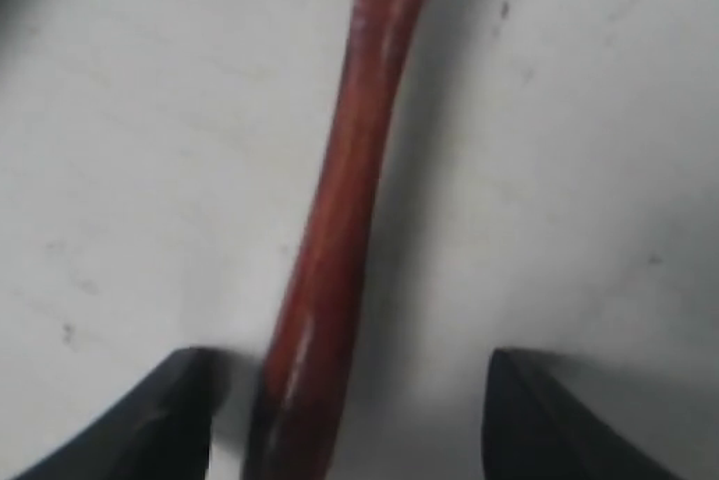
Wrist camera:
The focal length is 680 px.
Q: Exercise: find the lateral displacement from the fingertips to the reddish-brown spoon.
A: left 0.008 m
